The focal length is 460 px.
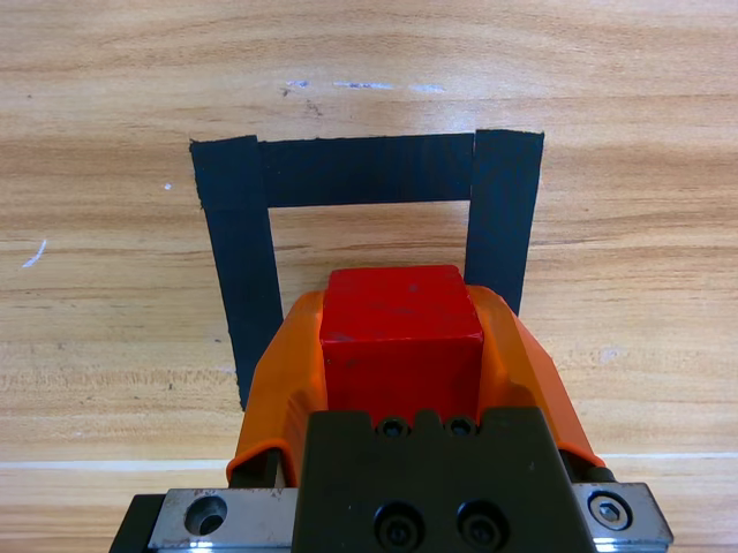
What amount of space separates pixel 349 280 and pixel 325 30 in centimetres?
6.8

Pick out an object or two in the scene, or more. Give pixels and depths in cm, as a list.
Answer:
- red cube [400,336]: 10.8 cm

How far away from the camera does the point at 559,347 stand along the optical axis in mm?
163

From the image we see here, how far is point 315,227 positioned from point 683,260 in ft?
0.394

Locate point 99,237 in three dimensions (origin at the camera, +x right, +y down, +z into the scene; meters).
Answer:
(-0.086, -0.014, 0.145)

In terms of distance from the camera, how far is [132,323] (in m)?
0.160

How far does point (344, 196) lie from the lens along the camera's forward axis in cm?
13.8

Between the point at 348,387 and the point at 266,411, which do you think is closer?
the point at 266,411

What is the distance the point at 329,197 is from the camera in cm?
13.9

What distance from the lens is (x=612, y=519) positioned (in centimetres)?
7.2

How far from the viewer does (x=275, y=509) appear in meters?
0.074

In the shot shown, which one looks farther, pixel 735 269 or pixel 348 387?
pixel 735 269

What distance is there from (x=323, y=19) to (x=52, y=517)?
24.1cm

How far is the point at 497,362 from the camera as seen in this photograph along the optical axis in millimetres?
102

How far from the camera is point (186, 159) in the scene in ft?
0.439

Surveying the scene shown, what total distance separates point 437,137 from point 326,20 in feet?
0.140

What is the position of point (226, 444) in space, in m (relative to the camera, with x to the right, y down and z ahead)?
(-0.058, 0.068, 0.186)
